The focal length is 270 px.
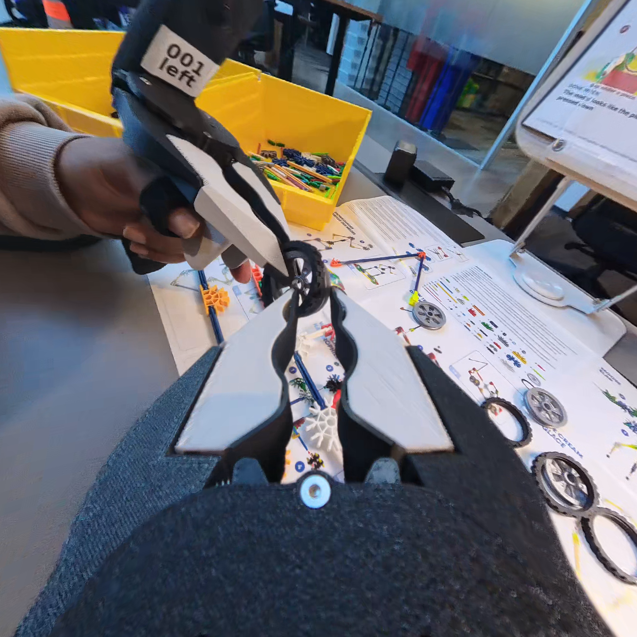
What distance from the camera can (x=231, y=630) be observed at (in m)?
0.037

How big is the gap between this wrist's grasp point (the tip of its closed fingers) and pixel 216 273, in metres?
0.172

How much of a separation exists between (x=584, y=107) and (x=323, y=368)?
413 millimetres

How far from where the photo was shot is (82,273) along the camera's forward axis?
0.805 feet

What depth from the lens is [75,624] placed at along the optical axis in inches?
1.47

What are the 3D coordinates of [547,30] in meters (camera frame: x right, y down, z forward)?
(2.302, -2.899, 2.685)

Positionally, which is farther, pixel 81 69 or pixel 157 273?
pixel 81 69

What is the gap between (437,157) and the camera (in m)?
3.362

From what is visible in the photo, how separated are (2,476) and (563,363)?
19.24 inches

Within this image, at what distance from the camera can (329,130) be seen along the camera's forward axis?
1.698ft

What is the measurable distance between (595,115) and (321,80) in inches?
205.78

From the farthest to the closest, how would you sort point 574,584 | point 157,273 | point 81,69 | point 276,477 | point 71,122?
point 81,69
point 71,122
point 157,273
point 276,477
point 574,584

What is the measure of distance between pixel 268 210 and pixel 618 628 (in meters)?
0.336

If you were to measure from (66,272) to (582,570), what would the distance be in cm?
46.3

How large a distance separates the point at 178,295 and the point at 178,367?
79 mm

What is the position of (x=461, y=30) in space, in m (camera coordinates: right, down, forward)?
(1.786, -3.591, 3.326)

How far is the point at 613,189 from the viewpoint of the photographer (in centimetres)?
28.5

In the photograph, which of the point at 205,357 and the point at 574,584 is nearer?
the point at 574,584

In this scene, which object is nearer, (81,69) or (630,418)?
(630,418)

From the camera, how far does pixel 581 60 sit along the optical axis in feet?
0.999

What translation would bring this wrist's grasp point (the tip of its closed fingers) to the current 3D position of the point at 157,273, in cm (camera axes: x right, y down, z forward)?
(-16.0, -3.0, 11.2)

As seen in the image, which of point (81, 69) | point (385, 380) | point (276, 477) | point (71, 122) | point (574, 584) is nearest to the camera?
point (574, 584)

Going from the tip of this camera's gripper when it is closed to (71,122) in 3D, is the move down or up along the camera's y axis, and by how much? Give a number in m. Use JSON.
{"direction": "up", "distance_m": 0.218}

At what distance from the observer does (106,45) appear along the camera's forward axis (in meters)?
0.415

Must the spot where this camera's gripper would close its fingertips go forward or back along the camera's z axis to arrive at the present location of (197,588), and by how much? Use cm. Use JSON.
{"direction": "back", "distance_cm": 11.2}

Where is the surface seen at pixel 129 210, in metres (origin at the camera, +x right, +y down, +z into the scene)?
(-0.134, -0.076, 0.190)

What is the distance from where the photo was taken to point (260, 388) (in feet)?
0.256
